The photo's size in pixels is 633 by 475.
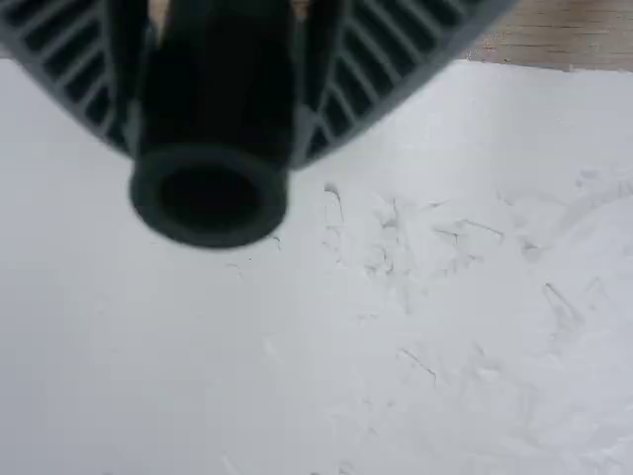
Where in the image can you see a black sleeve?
[212,109]

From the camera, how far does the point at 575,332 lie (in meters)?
0.251

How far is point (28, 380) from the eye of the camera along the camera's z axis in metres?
0.273

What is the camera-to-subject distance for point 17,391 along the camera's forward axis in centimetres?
27.5

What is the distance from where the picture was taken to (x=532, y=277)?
0.248 metres

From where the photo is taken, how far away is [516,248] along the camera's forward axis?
24.6cm
